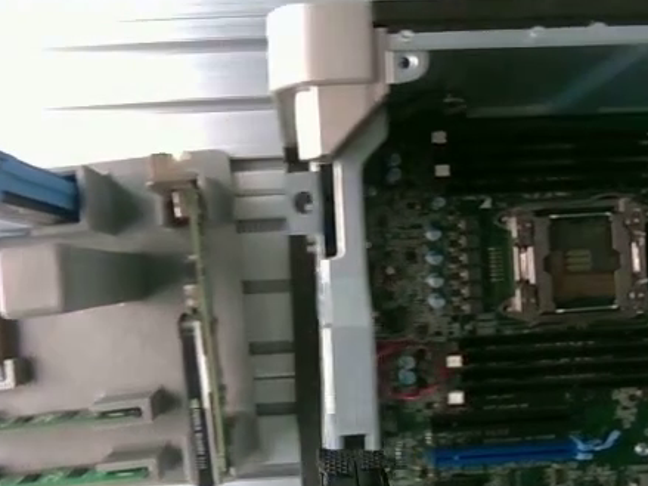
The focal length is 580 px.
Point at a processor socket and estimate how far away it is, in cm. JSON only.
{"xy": [579, 251], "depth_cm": 36.3}
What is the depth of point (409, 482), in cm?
35.9
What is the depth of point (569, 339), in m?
0.361
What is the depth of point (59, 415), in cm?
35.7
